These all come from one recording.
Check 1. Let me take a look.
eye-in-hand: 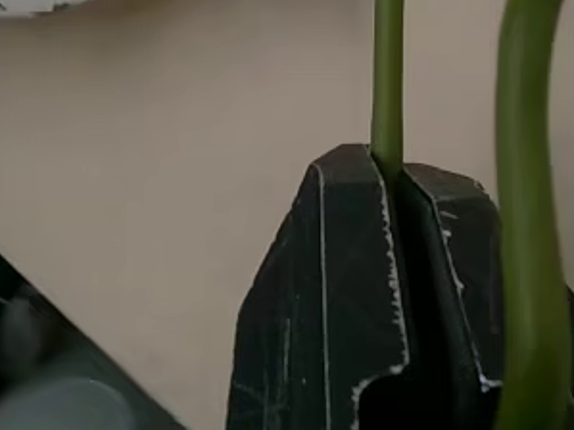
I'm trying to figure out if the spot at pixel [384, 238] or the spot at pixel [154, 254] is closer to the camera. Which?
the spot at pixel [384, 238]

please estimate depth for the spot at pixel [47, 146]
20 centimeters

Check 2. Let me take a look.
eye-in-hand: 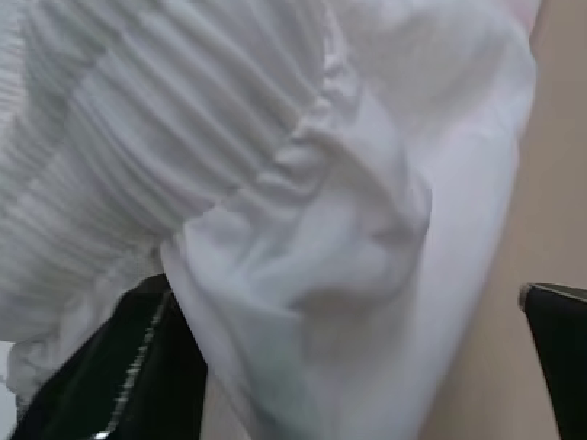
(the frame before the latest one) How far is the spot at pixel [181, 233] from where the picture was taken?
18 centimeters

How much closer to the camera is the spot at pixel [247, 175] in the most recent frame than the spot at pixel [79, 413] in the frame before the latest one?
27 centimeters

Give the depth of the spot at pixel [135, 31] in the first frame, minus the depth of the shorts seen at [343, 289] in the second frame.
11 centimeters

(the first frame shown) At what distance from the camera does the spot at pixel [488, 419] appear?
6 centimeters

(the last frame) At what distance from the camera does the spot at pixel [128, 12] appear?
7 centimeters

